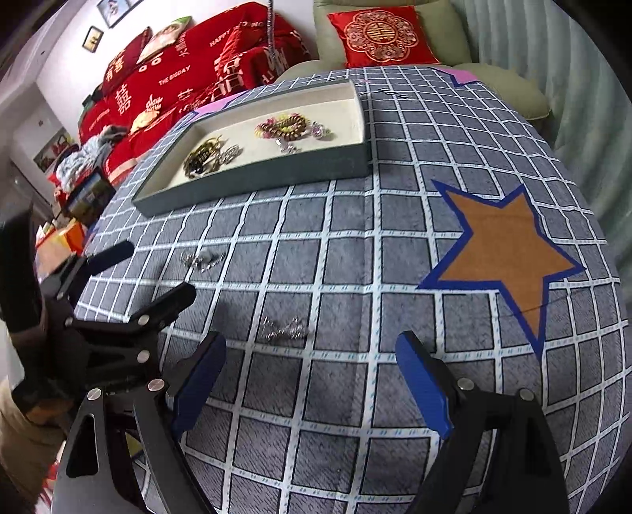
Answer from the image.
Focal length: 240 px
Input: how far away is the surface at (244, 156) from the grey tray located at (253, 182)
Options: 45mm | 79mm | 26mm | 138mm
Output: 79mm
Input: So how far is the surface at (454, 309) from the round table located at (356, 257)?
Options: 15mm | 33mm | 161mm | 73mm
Output: 73mm
Input: Identify whichever of the orange star located at (502, 253) and the white pendant located at (204, 259) lies farther from the camera.
Options: the orange star | the white pendant
Output: the white pendant
Input: From this vantage point, how far off is the small silver clip located at (284, 330)?
Options: 149mm | 291mm
Output: 149mm
Input: What's the range from the camera to the grey tray located at (253, 182)?
Options: 371mm | 641mm | 215mm
Output: 215mm
